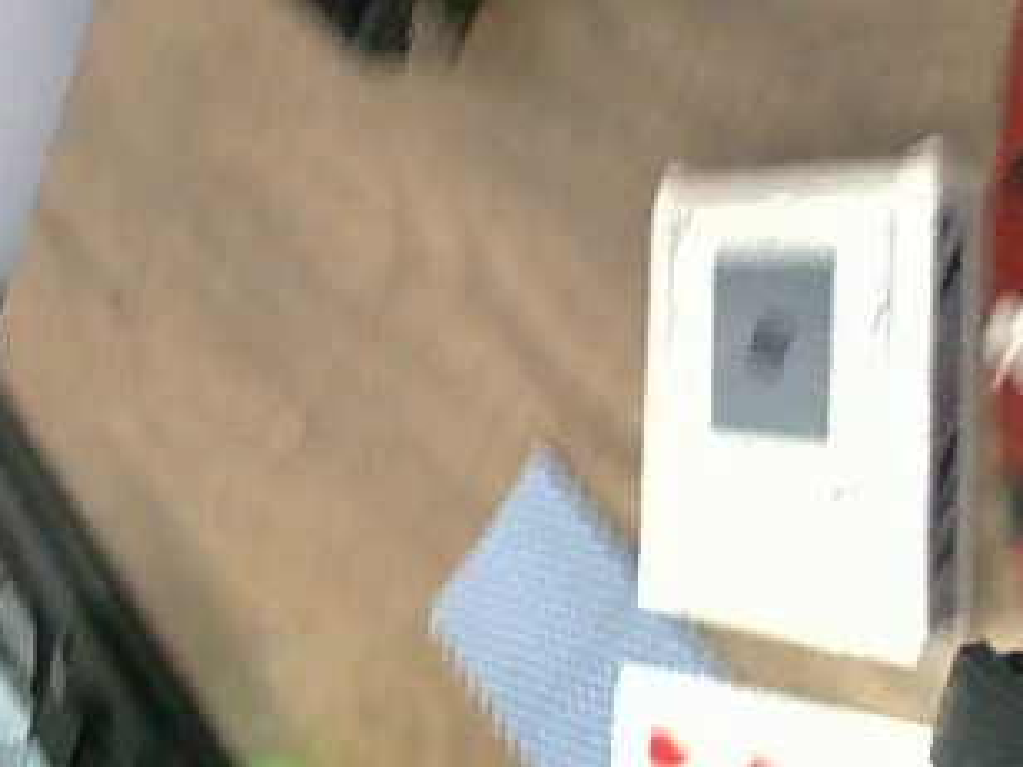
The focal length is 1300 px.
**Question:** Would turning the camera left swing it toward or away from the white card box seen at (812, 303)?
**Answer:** away from

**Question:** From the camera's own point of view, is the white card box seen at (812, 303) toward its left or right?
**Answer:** right

